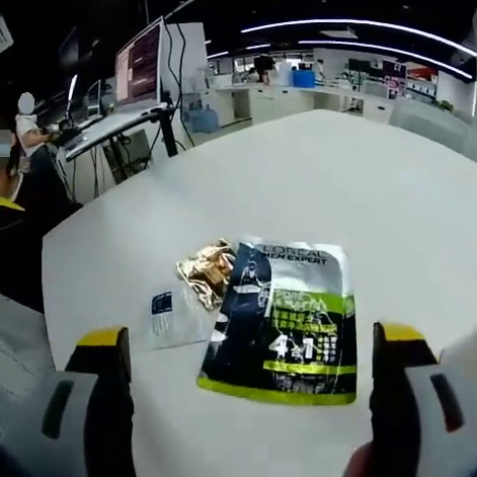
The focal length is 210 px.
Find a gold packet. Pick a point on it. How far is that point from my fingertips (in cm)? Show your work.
Where the fingertips would meet: at (267, 320), depth ≈ 12.8 cm
Gold packet: at (206, 269), depth ≈ 20.7 cm
Forward = object depth − fingertip depth = 20.7 − 12.8 = 7.9 cm
Right of the fingertips ≈ -5.5 cm
Down from the fingertips ≈ -1.9 cm
Straight-line distance = √(forward² + right² + down²) = √(7.9² + (-5.5)² + (-1.9)²) = 9.8 cm
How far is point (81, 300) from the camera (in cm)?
18.4
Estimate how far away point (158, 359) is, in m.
0.142
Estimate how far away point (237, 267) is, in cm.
20.4
